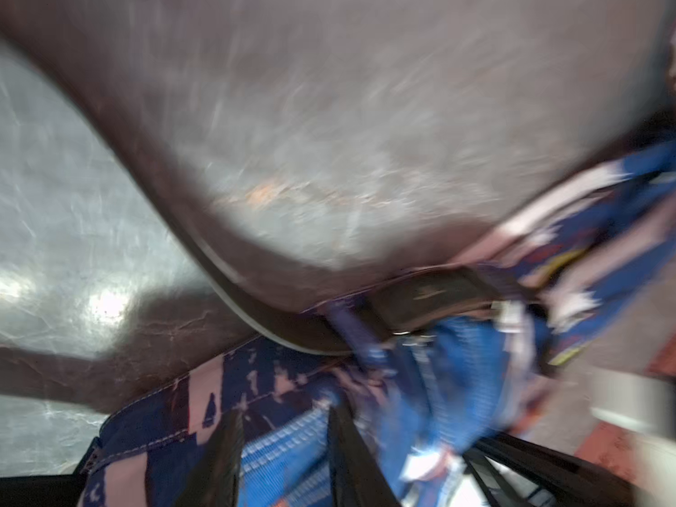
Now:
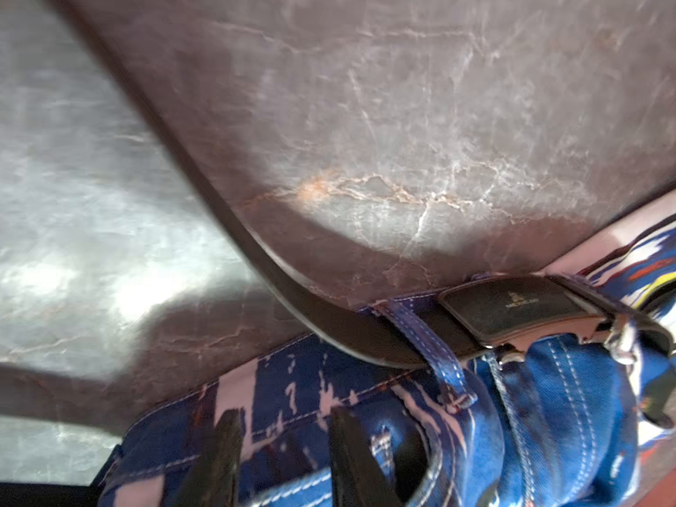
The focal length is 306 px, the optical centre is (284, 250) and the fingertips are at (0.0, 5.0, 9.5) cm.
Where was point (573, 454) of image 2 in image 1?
[474, 402]
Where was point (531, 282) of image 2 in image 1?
[442, 275]
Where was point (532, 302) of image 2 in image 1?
[439, 293]
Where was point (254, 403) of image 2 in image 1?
[222, 388]
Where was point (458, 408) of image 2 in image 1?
[382, 380]
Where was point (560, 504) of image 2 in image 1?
[472, 443]
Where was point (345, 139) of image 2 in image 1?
[284, 155]
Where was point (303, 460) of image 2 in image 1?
[264, 424]
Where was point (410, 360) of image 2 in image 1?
[342, 349]
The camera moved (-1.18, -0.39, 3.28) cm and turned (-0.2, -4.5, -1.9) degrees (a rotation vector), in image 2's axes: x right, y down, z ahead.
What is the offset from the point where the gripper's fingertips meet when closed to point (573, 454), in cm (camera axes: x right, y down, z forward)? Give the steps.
Match in image 1: (474, 402)
Lens distortion: small
Corrected for the turn = (474, 402) rotated by (0.2, 4.5, 1.9) degrees = (503, 416)
Shift in x = 503 - 573 = -70 px
Pixels from centre = 503 - 284 = 219 px
Depth = (focal length * move right - pixels from centre * move ahead) / shift = (306 * (-1.18) - 219 * 3.28) / (-70) = (-361.08 - 718.32) / (-70) = -1079.4 / (-70) = 15.4 cm
Right of the camera: about 14.6 cm
Down from the camera: about 9.6 cm
From the fingertips = (right, down, depth) - fingertips = (14.6, 9.6, 15.4) - (0.0, 5.0, 9.5) = (14.6, 4.6, 5.9) cm
If I closed now, would that point be between the fingertips? no
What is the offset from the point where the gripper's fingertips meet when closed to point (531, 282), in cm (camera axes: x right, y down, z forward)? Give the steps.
Match in image 1: (442, 275)
Lens distortion: small
Corrected for the turn = (442, 275) rotated by (0.2, 4.5, 1.9) degrees = (473, 281)
Shift in x = 473 - 531 = -58 px
Pixels from centre = 473 - 284 = 189 px
Depth = (focal length * move right - pixels from centre * move ahead) / shift = (306 * (-1.18) - 189 * 3.28) / (-58) = (-361.08 - 619.92) / (-58) = -981 / (-58) = 16.9 cm
Right of the camera = (x - centre x) * depth / focal length = (531 - 284) * 16.9 / 306 = 13.6 cm
Down from the camera = (y - centre y) * depth / focal length = (282 - 250) * 16.9 / 306 = 1.8 cm
From the fingertips = (right, down, depth) - fingertips = (13.6, 1.8, 16.9) - (0.0, 5.0, 9.5) = (13.6, -3.2, 7.4) cm
If I closed now, would that point be between the fingertips? no
